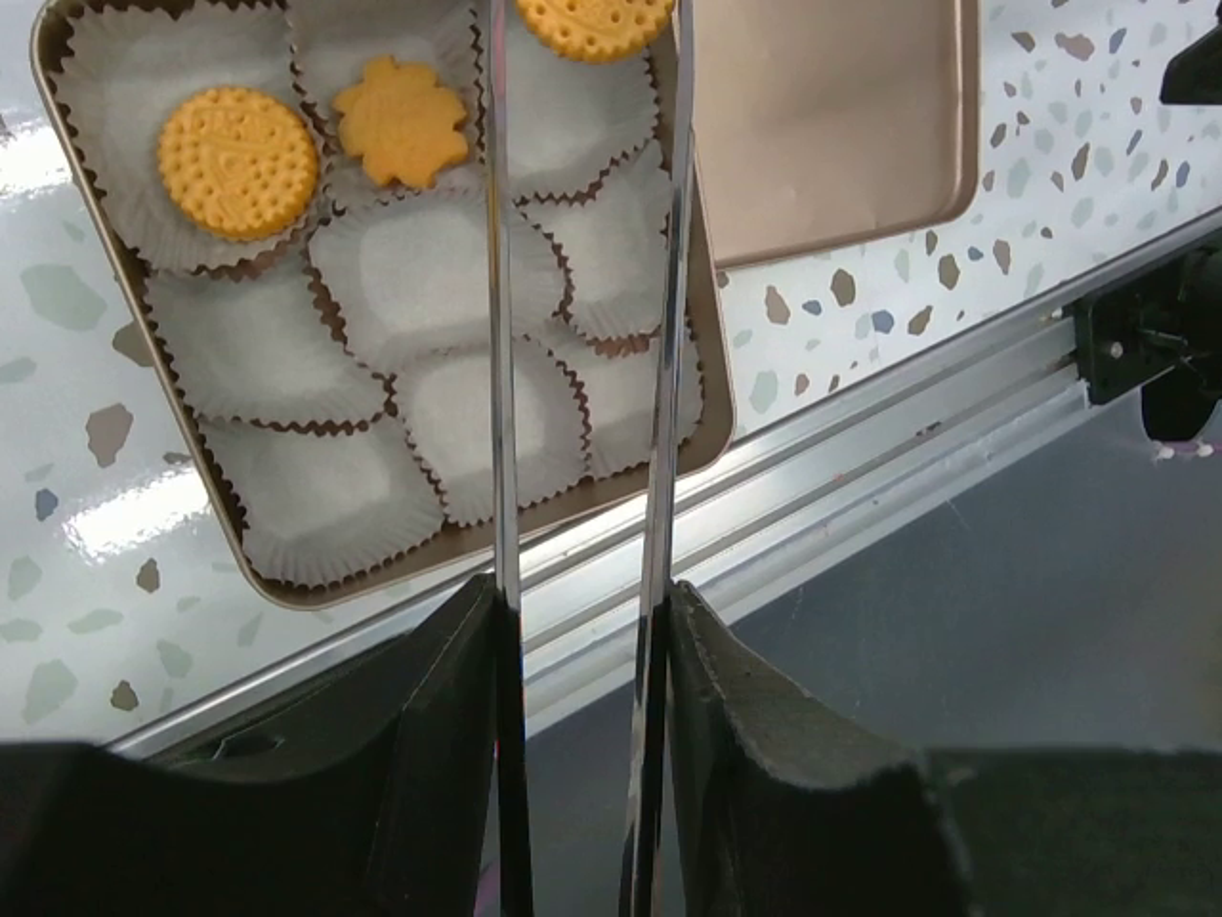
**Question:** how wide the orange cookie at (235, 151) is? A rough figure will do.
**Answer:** Just about 5 centimetres.

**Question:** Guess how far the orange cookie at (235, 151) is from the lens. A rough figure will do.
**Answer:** Looks like 23 centimetres.

